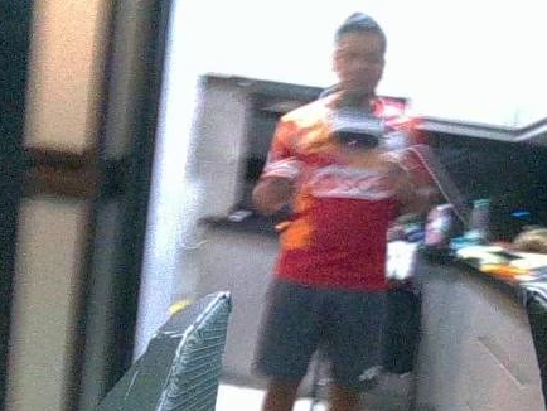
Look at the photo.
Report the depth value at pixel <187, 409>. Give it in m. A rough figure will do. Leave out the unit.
0.08
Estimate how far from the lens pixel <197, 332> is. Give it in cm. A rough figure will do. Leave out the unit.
9
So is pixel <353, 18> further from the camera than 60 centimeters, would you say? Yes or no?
yes
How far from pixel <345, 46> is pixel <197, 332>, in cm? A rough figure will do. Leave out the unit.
136
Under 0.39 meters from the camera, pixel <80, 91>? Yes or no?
no
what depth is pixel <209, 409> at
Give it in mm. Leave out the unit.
94
